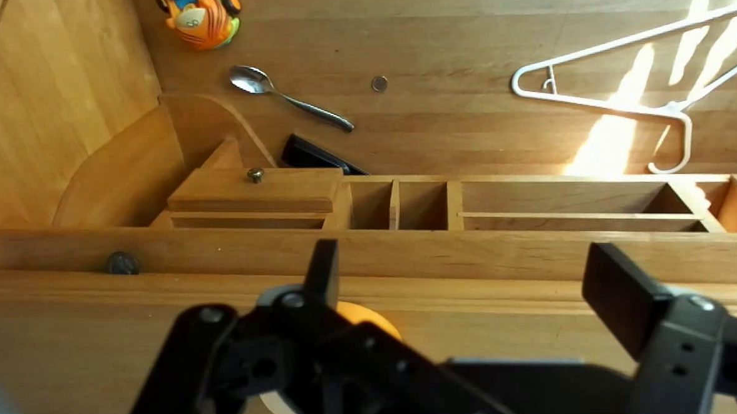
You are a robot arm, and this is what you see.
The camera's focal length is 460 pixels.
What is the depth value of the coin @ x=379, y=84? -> 70.9 cm
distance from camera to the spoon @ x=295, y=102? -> 73.6 cm
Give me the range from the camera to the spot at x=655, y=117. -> 69.5 cm
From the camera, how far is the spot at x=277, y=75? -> 71.8 cm
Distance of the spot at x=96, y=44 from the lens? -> 60.9 cm
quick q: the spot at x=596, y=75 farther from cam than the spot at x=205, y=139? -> Nope
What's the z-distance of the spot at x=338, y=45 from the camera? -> 68.4 cm
